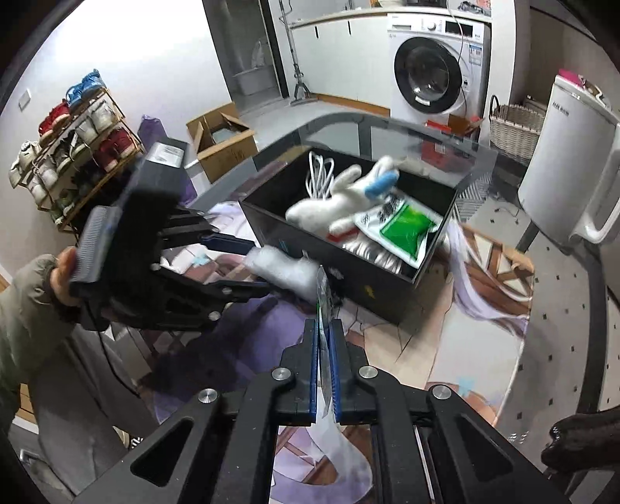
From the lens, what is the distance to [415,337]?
0.188m

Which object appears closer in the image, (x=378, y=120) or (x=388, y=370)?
(x=388, y=370)

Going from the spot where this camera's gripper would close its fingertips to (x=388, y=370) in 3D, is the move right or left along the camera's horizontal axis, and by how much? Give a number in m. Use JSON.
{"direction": "right", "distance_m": 0.053}

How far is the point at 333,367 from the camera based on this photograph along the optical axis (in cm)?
8.5

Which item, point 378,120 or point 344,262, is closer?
point 344,262

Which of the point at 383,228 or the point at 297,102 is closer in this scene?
the point at 383,228

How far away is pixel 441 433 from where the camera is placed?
4.9cm

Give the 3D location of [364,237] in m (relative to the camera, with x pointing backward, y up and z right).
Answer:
(-0.193, 0.026, 0.036)

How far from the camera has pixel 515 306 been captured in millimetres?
181

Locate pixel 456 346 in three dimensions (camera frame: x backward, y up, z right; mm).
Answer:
(-176, -67, 118)

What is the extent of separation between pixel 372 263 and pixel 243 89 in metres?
2.669

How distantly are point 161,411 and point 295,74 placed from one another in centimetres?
248.2

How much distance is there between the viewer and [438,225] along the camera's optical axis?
20.5 centimetres

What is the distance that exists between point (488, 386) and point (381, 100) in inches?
71.76

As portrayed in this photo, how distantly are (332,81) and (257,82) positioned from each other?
2.979ft

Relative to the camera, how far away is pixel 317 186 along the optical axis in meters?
0.239

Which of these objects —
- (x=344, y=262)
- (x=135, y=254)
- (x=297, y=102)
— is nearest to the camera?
(x=135, y=254)

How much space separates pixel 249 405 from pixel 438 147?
1.733 feet

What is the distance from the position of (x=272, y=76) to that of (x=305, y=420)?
9.313 ft

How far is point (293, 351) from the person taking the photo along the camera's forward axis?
3.73 inches

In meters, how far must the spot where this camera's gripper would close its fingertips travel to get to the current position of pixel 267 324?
0.102

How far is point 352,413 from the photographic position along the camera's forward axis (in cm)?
6.5

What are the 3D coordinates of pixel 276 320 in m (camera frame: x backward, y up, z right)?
(-0.217, -0.049, -0.042)

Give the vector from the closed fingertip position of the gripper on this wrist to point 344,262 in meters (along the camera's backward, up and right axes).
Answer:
(-0.042, 0.041, 0.016)

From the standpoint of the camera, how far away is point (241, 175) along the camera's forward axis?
411 mm

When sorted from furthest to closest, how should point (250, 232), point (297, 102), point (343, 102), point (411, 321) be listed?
point (297, 102)
point (343, 102)
point (250, 232)
point (411, 321)

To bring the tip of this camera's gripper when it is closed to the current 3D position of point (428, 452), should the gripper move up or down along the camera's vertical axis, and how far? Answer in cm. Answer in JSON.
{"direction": "down", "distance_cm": 2.1}
